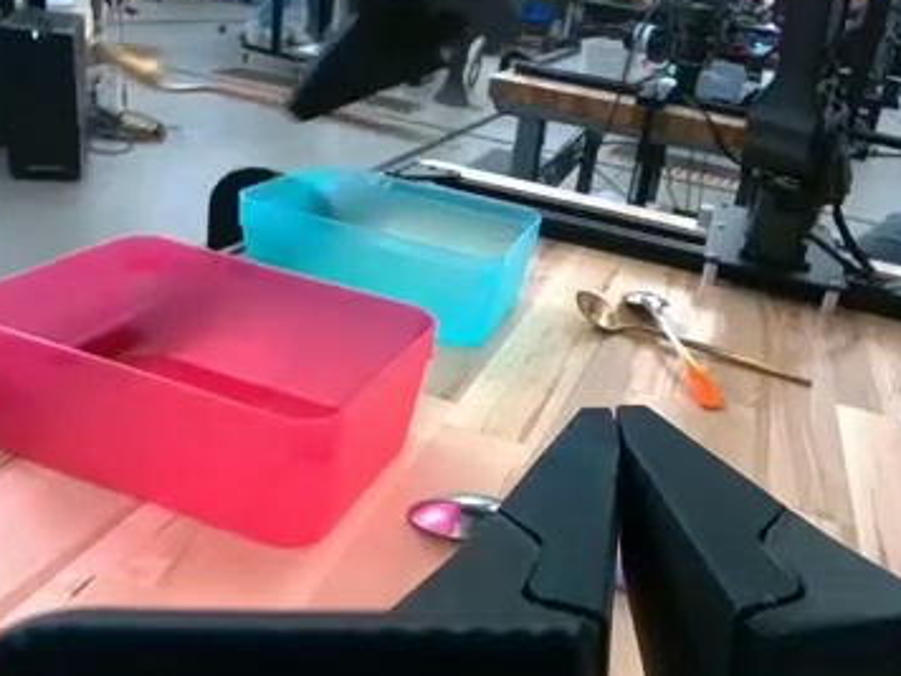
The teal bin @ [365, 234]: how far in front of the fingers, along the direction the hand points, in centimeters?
41.3 centimeters ahead.
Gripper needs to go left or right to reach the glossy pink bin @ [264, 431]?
left
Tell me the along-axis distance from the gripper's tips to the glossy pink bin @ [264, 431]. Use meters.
0.181 meters in the pointing direction.
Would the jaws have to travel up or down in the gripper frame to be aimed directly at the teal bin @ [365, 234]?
To aim directly at the teal bin @ [365, 234], the end effector must shift, in its own frame, down.
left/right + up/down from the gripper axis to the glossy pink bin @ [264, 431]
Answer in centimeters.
It's 11.9 centimeters to the left and 9.7 centimeters down in the gripper's frame.
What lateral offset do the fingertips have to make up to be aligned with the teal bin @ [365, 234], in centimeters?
About 12.8 centimeters to the left.
